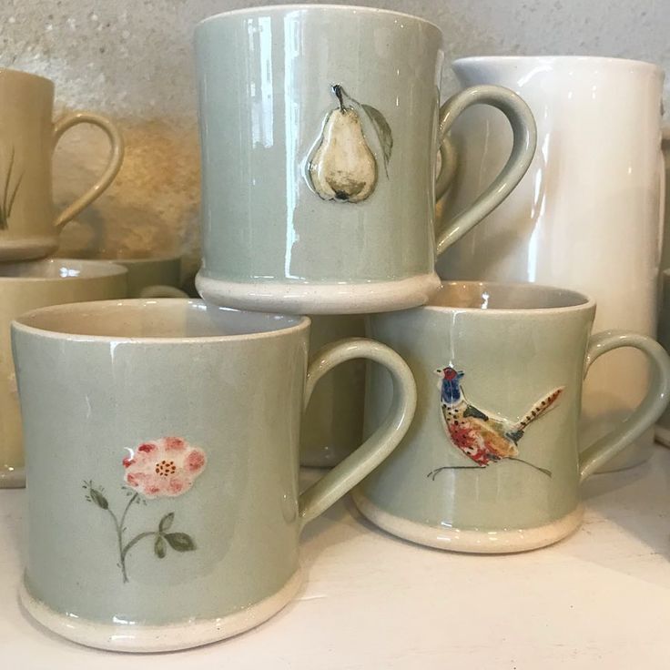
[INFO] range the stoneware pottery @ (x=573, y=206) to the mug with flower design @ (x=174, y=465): 8.2 in
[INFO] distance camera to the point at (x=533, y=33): 23.6 in
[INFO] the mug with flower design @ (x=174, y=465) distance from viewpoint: 14.6 in
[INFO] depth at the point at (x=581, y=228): 19.5 in
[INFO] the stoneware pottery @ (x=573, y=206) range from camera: 19.4 in
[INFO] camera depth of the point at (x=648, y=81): 19.3 in
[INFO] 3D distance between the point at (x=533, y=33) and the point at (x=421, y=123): 8.0 in
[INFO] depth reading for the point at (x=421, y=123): 16.5 in
